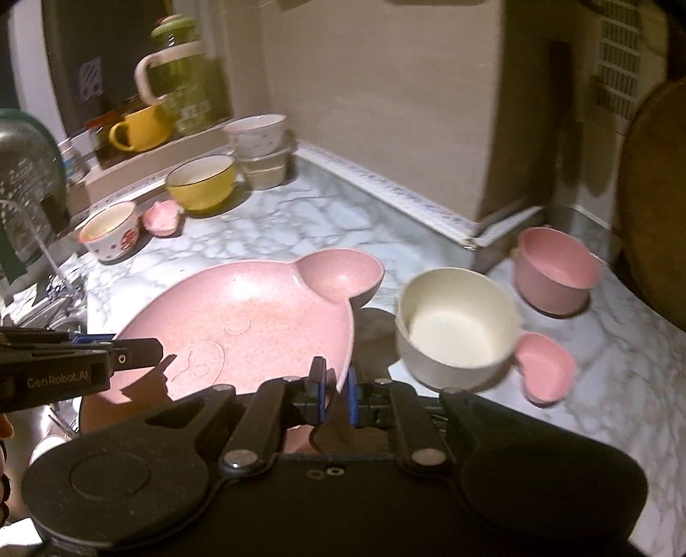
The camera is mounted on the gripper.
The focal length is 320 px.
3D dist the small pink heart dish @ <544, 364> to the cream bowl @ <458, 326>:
10.3 cm
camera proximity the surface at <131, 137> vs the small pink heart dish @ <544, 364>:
the small pink heart dish @ <544, 364>
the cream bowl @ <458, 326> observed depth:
31.4 cm
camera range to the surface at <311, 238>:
44.4 cm
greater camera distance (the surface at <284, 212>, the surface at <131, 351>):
the surface at <284, 212>
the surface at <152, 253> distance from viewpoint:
45.2 cm
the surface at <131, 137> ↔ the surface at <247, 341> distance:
52.6 cm
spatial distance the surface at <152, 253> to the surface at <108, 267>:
9.3 cm
